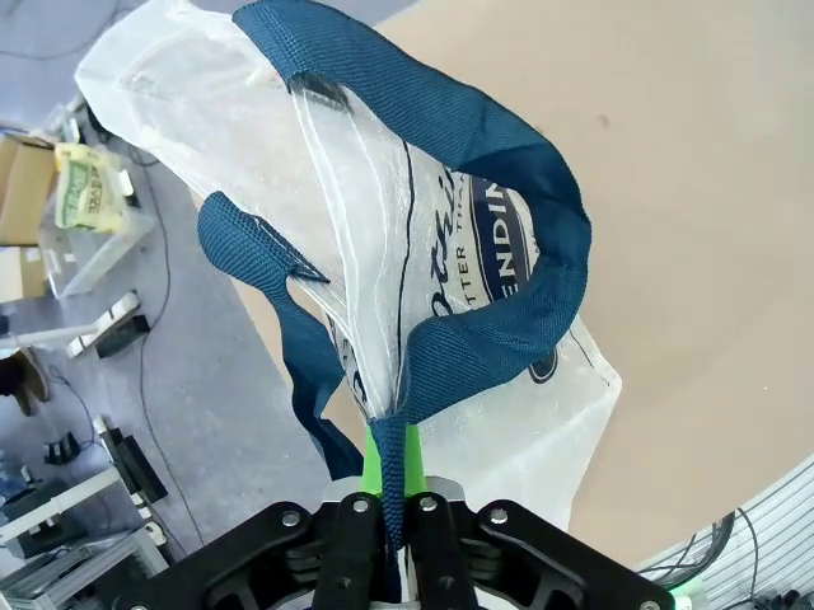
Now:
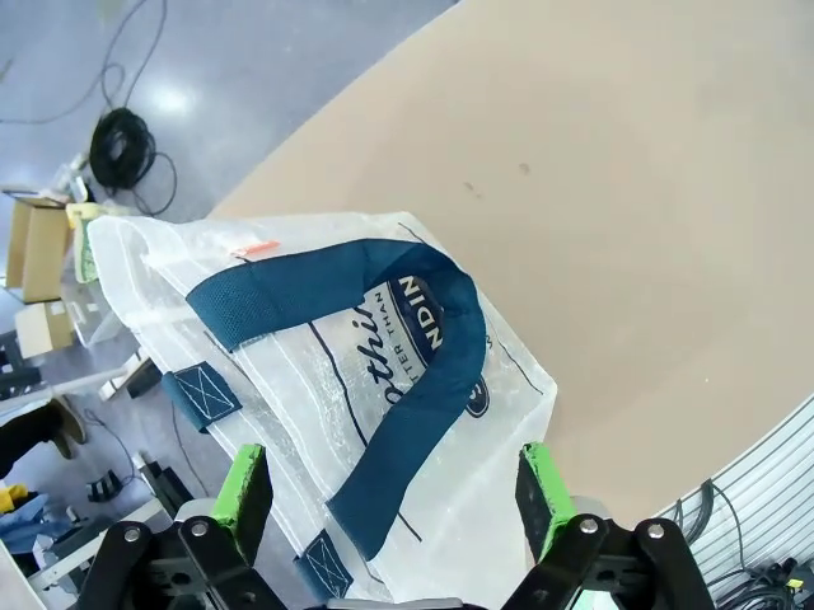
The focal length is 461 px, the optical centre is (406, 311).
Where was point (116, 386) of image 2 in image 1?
[84, 344]
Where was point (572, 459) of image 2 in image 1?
[619, 466]
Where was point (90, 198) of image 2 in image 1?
[82, 141]
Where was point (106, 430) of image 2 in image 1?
[69, 389]
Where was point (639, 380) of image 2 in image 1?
[702, 381]
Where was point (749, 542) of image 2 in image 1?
[764, 567]
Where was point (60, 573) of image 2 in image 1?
[9, 536]
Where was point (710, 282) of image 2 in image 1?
[783, 280]
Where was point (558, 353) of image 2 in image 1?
[621, 340]
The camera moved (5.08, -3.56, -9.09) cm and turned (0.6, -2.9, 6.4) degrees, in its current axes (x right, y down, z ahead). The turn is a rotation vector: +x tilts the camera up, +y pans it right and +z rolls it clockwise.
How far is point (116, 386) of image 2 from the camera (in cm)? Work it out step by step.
Match in image 1: (84, 344)
Lens distortion: too large to triangulate
Depth ≈ 166.1 cm
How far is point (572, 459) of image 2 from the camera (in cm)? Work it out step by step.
Match in image 1: (619, 466)
Lens distortion: too large to triangulate
Depth ≈ 45.8 cm
